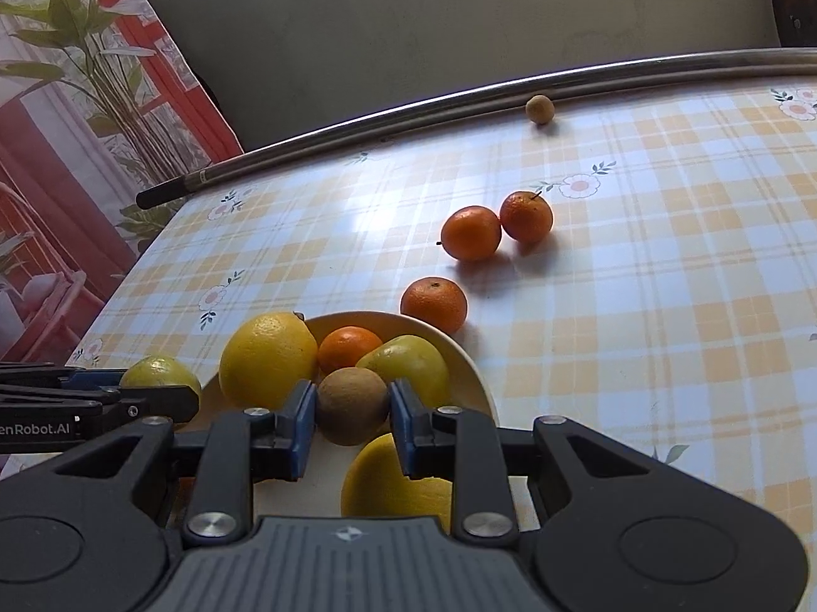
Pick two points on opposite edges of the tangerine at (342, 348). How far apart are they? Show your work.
True size ≈ 3.3 cm
Edge pixels: (319, 367), (367, 330)
Size in pixels = sqrt((367 - 319)^2 + (367 - 330)^2) = 61 px
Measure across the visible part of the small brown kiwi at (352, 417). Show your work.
True size ≈ 2.2 cm
Edge pixels: (352, 367), (352, 445)
Size in pixels = 445 - 367 = 78 px
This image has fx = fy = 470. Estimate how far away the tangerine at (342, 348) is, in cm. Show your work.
Depth = focal length * true size / size in pixels = 470 * 3.3 / 61 = 25.4 cm
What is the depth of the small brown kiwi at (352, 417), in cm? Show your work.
Depth = focal length * true size / size in pixels = 470 * 2.2 / 78 = 13.3 cm
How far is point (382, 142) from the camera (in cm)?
49.8
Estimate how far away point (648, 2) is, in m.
0.97
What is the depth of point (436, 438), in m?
0.10
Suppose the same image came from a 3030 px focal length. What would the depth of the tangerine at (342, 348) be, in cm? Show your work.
Depth = focal length * true size / size in pixels = 3030 * 3.3 / 61 = 163.9 cm
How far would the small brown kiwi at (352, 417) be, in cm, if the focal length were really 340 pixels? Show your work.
Depth = focal length * true size / size in pixels = 340 * 2.2 / 78 = 9.6 cm
